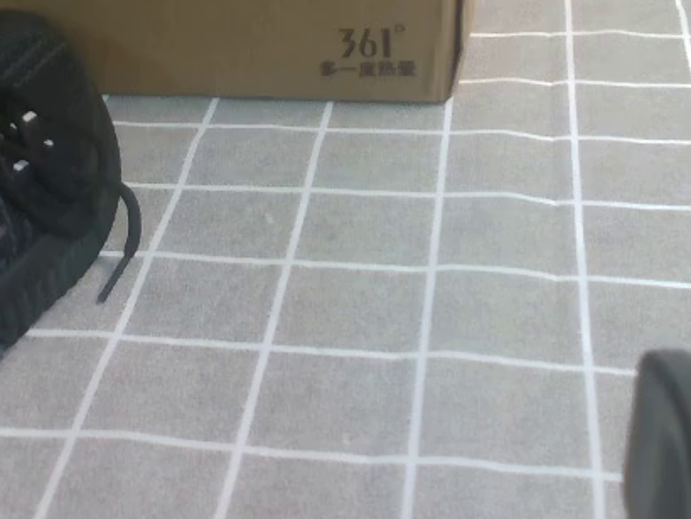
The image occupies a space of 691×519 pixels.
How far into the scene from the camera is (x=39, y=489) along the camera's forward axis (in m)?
0.277

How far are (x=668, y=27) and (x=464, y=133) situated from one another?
12.2cm

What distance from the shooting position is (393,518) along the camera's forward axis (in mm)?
267

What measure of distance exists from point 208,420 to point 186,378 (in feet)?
0.061

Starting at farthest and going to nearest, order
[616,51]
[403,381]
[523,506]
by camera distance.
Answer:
1. [616,51]
2. [403,381]
3. [523,506]

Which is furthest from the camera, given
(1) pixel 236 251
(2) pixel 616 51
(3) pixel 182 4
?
(2) pixel 616 51

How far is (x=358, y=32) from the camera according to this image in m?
0.383

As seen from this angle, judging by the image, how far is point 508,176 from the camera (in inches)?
14.69

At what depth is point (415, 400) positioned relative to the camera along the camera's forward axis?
0.296m

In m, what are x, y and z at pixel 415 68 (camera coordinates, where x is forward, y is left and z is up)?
(0.391, -0.027, 0.074)

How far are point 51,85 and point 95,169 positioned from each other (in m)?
0.034

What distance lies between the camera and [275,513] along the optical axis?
269mm

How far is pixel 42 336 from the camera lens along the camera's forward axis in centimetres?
32.1

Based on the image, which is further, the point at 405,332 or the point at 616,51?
the point at 616,51

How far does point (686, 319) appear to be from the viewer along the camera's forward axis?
317 millimetres

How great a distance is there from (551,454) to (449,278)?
0.075m

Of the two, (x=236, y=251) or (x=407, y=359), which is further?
(x=236, y=251)

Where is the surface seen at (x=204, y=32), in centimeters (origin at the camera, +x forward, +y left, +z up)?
(38.9, 5.5, 8.8)

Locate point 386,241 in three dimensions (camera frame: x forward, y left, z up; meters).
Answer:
(0.349, -0.014, 0.006)

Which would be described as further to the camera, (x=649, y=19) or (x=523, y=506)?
(x=649, y=19)

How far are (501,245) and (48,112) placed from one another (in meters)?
0.160

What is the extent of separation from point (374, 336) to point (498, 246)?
0.192 ft

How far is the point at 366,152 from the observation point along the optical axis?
15.29 inches
